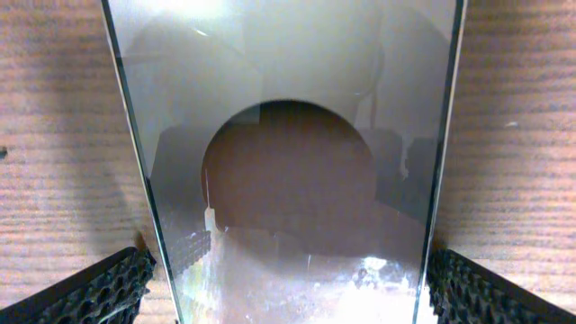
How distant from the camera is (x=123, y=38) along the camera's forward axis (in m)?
0.069

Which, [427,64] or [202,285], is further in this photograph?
[202,285]

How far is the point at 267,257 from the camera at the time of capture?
0.093m

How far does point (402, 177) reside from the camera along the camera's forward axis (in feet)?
0.270

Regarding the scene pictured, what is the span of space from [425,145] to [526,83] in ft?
0.103

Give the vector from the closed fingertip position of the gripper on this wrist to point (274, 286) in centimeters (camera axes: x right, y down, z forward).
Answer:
(-0.4, 0.7, 0.1)

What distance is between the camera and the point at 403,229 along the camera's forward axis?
88mm

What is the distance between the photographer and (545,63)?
75 millimetres

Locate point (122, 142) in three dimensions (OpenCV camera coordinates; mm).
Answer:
(-49, -6, 84)

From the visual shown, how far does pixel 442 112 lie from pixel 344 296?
0.216 feet

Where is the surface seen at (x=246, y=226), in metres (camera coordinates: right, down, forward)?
(-0.014, 0.019, 0.089)

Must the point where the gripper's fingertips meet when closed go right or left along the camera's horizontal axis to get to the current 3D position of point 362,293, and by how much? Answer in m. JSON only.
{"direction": "right", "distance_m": 0.025}

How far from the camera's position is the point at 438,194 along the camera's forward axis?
0.289 feet

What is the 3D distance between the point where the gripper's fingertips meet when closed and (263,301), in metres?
0.016

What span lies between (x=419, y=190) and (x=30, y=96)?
11.3 centimetres

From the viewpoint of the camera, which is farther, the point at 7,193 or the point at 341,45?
the point at 7,193

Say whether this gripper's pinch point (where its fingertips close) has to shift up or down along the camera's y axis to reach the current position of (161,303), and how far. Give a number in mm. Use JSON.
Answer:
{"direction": "down", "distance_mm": 17}

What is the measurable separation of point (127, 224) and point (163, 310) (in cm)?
3.7

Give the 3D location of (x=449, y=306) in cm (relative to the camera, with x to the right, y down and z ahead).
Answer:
(4.7, 4.3, 8.7)

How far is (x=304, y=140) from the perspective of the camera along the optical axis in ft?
0.259

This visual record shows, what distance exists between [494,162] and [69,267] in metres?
0.141

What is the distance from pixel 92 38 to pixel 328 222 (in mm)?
82

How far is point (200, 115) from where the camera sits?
0.251 feet

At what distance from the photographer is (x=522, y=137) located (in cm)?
8.2

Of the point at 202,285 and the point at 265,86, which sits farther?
the point at 202,285
